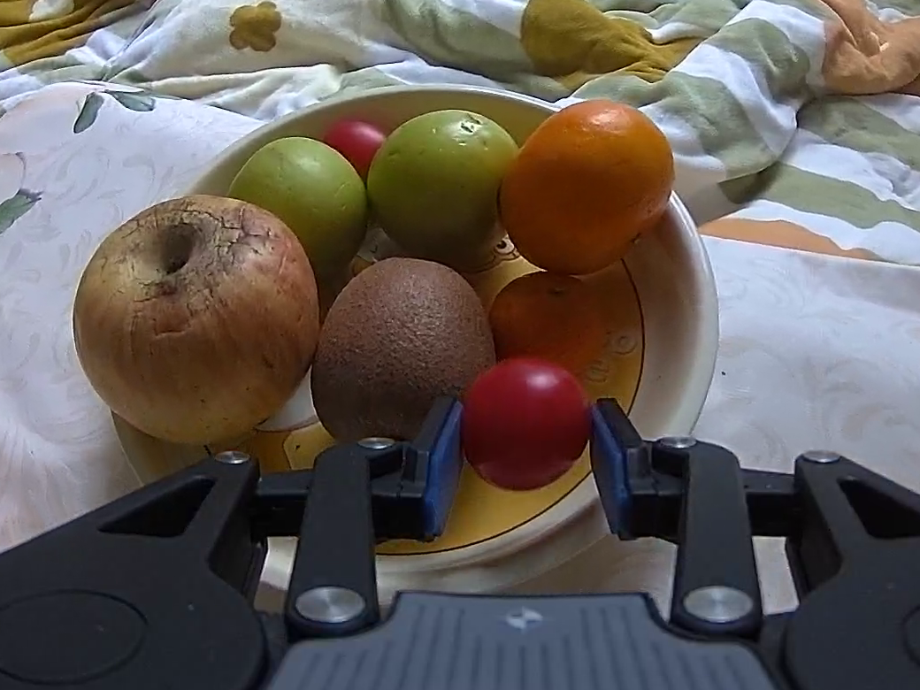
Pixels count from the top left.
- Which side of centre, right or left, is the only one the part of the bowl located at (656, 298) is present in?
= right
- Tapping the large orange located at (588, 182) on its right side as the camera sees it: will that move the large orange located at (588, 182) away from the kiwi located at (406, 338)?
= no
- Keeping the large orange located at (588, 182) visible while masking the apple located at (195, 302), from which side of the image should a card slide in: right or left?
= left
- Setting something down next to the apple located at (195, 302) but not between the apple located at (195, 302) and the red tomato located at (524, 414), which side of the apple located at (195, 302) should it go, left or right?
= left
